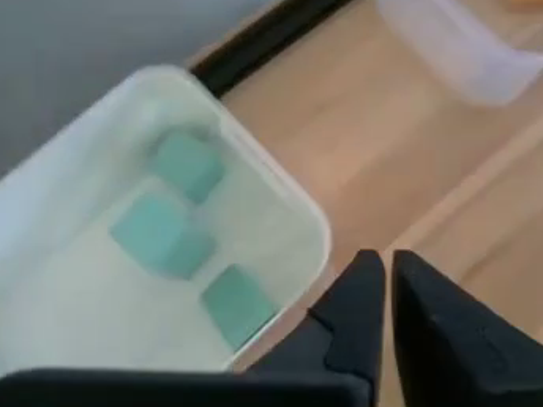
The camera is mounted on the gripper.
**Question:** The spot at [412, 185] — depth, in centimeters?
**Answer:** 31.2 centimeters.

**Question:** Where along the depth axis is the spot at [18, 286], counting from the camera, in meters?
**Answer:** 0.319 meters.

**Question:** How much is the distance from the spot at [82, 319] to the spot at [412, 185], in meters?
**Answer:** 0.212 meters.

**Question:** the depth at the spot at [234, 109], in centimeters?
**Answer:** 34.5 centimeters.

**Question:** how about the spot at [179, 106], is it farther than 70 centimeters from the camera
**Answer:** No.

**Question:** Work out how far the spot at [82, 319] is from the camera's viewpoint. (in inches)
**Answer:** 12.4 inches.

